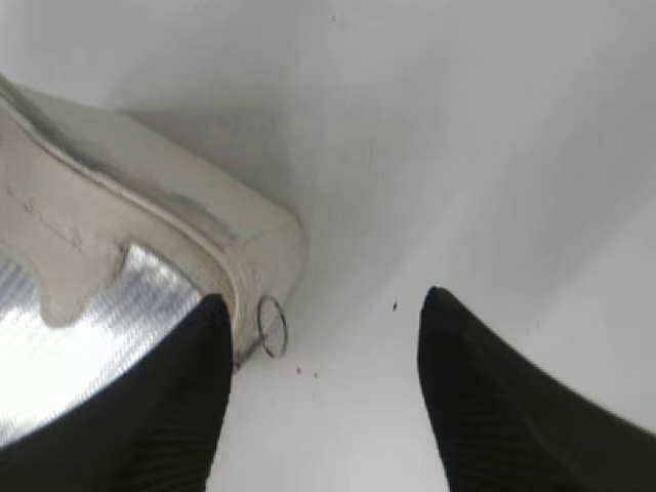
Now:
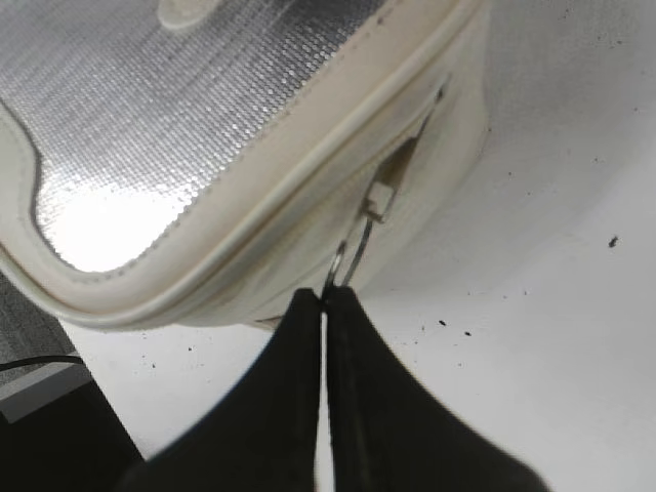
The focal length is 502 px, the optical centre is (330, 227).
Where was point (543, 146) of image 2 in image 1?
[359, 281]
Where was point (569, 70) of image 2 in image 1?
[369, 229]
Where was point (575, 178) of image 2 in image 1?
[381, 302]
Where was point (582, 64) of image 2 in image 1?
[377, 226]
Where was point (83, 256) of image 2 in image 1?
out of view
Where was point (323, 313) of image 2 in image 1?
on the gripper
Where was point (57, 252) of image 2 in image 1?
out of view
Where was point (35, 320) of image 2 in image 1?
out of view
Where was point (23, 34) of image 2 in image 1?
out of view
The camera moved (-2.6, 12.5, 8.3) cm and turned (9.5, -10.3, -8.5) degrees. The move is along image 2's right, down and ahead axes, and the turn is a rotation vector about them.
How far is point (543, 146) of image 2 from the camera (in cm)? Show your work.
Match in image 1: (359, 281)
Lens distortion: small
Without the rotation = (359, 281) rotated by (-9.5, 10.3, 8.5) degrees = (439, 381)
Parallax in y = 381 - 146 = 235 px
Pixels from centre = 381 - 227 = 154 px
Depth = (focal length · move down - pixels from centre · move ahead) / parallax = (502 · 12.5 - 154 · 8.3) / 235 = (6275 - 1278.2) / 235 = 4996.8 / 235 = 21.3 cm
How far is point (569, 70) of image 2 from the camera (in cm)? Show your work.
Match in image 1: (369, 229)
Lens distortion: small
Without the rotation = (369, 229) rotated by (-9.5, 10.3, 8.5) degrees = (456, 327)
Parallax in y = 327 - 70 = 257 px
Pixels from centre = 327 - 227 = 100 px
Depth = (focal length · move down - pixels from centre · move ahead) / parallax = (502 · 12.5 - 100 · 8.3) / 257 = (6275 - 830) / 257 = 5445 / 257 = 21.2 cm
